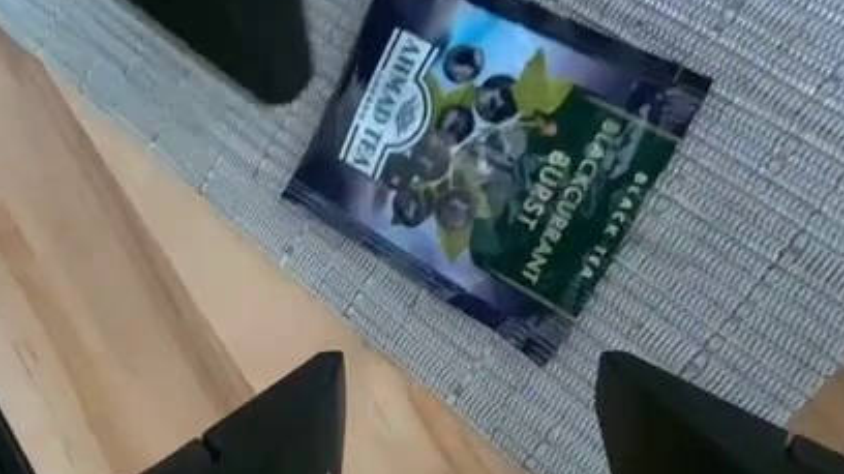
Question: how far r the fingers from the black tea sachet @ (499, 156)
Answer: That's about 2.1 inches.

